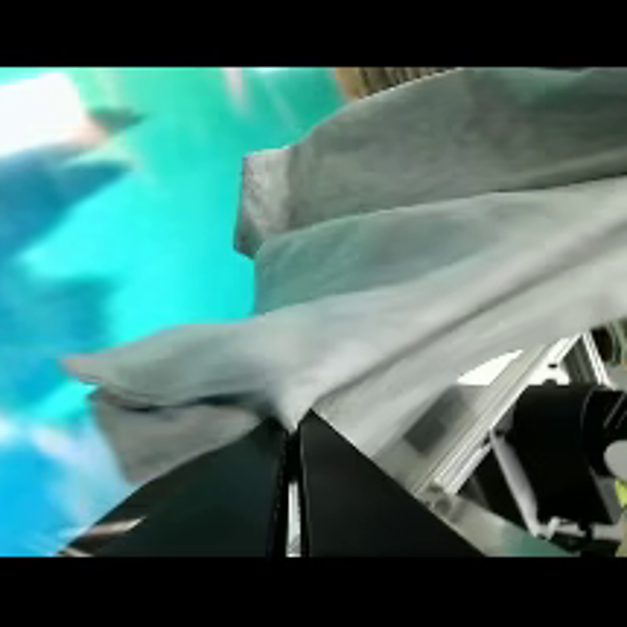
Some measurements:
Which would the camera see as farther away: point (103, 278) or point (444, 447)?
point (444, 447)
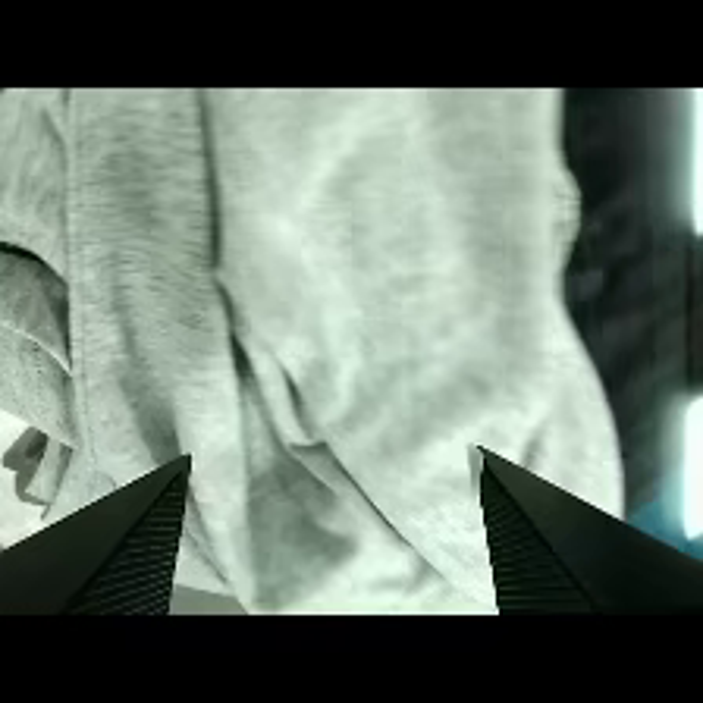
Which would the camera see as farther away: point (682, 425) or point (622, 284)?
point (682, 425)
